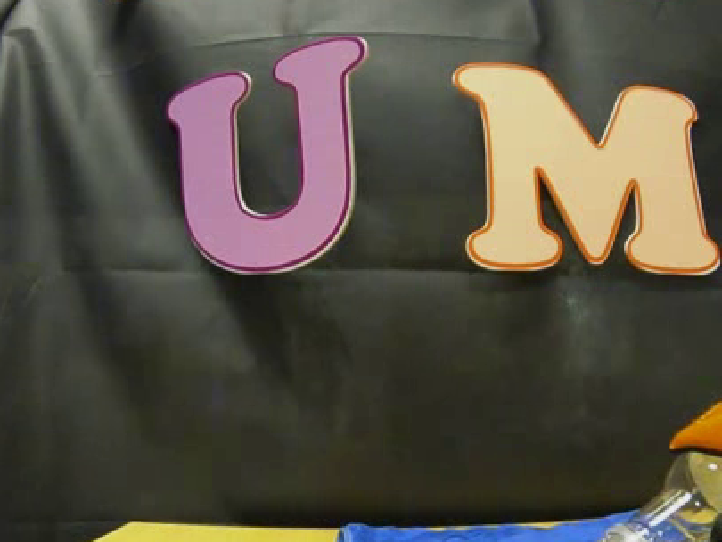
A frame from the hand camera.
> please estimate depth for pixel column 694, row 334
The z-distance from the camera to pixel column 694, row 334 is 60.9 centimeters.
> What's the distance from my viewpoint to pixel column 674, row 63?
From the lens, pixel column 674, row 63 is about 71.8 centimeters away.
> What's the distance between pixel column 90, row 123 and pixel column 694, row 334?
A straight line from pixel column 90, row 123 to pixel column 694, row 334 would be 85.1 centimeters long.
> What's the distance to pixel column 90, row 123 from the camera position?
Pixel column 90, row 123 lies at roughly 72.2 centimeters from the camera.
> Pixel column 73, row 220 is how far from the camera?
The depth of pixel column 73, row 220 is 68.1 centimeters.
